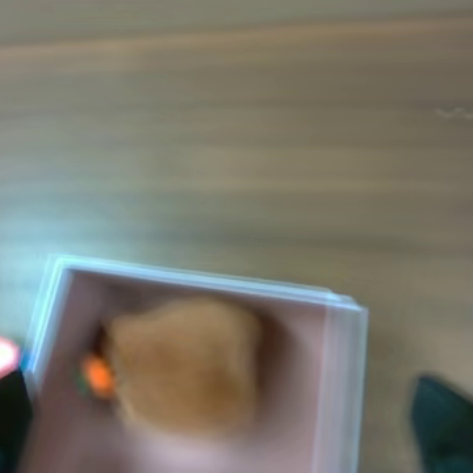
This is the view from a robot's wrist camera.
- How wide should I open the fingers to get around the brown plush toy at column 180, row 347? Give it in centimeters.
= 9.8
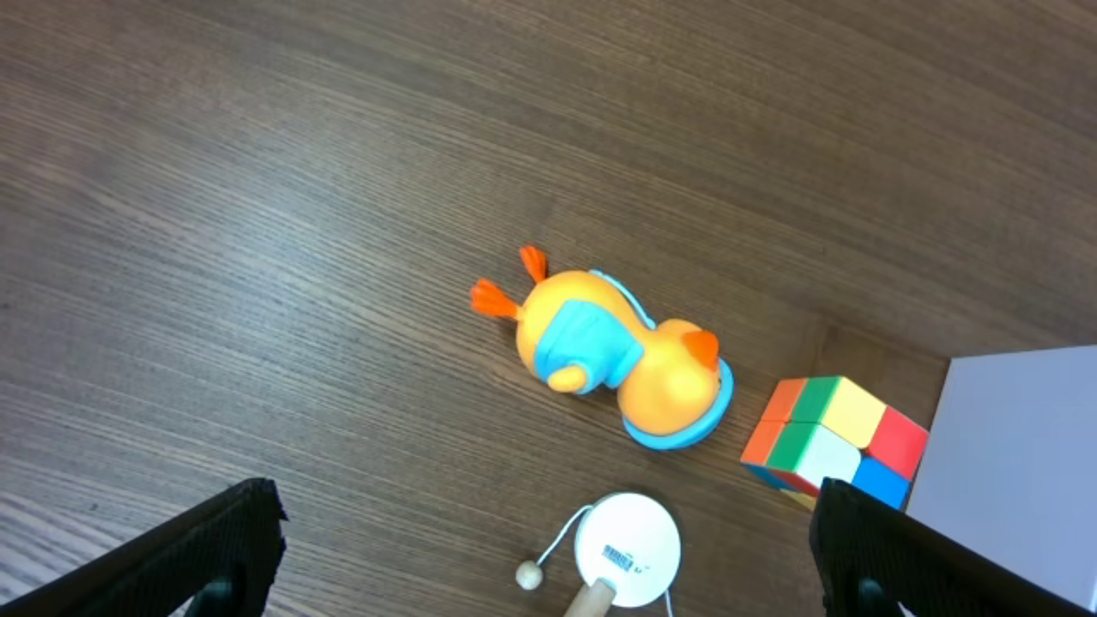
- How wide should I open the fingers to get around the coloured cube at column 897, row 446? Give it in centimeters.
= 2.3
